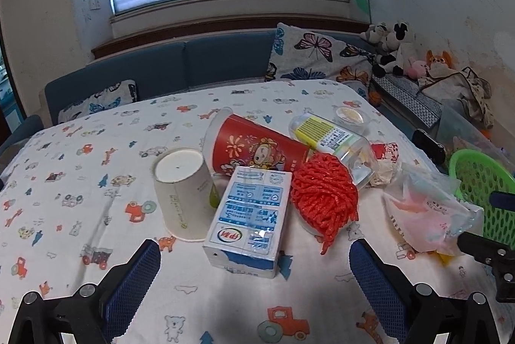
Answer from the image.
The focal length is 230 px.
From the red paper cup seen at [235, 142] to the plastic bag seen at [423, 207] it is 22.1 centimetres.
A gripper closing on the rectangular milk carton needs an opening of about 6.2 centimetres.
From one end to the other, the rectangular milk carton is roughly 11.2 centimetres.
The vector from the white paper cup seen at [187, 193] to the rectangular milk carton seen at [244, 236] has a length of 6.2 centimetres.
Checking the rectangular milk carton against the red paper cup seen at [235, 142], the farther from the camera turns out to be the red paper cup.
